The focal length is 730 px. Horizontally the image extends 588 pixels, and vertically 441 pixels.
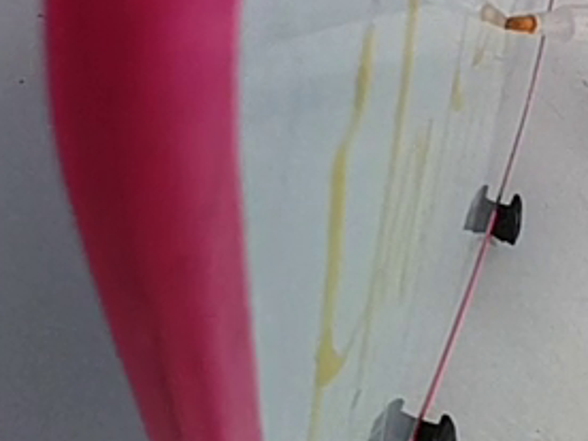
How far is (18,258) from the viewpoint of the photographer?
31.0 cm

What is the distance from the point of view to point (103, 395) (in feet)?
0.960

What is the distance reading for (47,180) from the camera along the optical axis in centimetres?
33.6

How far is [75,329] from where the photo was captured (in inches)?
11.95

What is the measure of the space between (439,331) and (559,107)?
0.255 metres

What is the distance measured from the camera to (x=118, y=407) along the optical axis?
0.957 ft

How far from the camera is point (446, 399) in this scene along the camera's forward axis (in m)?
0.357

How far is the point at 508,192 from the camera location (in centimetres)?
46.0

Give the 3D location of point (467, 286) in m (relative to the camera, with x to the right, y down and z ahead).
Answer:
(0.098, 0.037, 0.402)

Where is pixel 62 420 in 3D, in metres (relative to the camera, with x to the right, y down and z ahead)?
(-0.094, 0.082, 0.279)

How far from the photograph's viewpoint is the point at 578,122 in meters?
0.543

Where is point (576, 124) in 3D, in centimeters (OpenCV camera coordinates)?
(22.2, -7.6, 53.9)

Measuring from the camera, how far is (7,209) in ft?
1.051
